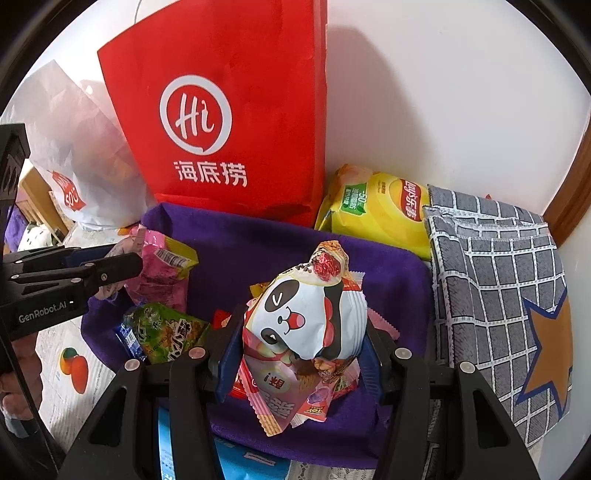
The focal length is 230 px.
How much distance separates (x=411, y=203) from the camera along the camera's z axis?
0.798ft

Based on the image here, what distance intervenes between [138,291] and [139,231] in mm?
56

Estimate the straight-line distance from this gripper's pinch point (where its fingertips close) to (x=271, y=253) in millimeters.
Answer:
127

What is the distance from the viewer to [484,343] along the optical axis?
0.149m

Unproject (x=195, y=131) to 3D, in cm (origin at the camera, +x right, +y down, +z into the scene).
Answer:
(-9.6, -11.0, 17.2)

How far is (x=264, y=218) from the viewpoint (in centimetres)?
24.4

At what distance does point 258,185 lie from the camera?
209 millimetres

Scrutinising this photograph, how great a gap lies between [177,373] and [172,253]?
0.513ft

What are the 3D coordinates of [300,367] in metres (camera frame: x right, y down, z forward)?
(0.001, 0.053, 0.094)

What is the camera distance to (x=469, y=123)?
195mm

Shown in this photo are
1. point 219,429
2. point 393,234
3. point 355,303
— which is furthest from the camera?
point 393,234

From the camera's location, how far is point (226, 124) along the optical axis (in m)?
0.162

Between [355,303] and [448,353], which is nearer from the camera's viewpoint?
[355,303]

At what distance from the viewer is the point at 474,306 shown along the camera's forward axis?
0.163 metres

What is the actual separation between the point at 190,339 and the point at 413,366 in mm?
173

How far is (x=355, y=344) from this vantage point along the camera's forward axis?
88 millimetres

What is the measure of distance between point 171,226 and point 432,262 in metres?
0.324

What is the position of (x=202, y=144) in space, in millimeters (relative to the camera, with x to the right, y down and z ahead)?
(-91, -100, 184)

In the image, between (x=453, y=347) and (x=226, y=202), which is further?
(x=226, y=202)

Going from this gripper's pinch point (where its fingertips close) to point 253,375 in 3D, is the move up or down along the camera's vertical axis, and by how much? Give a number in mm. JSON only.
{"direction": "down", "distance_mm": 23}

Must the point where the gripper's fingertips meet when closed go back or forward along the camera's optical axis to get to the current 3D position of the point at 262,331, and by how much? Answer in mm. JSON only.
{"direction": "back", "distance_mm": 42}

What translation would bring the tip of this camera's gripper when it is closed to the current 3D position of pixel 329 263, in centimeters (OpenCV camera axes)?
(1.2, -3.1, -3.2)

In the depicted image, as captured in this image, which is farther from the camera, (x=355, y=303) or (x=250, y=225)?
(x=250, y=225)

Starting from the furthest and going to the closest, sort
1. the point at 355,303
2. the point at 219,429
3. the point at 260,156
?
the point at 260,156 → the point at 219,429 → the point at 355,303

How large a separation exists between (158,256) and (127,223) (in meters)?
0.177

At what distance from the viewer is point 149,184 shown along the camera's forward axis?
0.804 ft

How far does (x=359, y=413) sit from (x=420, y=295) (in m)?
0.118
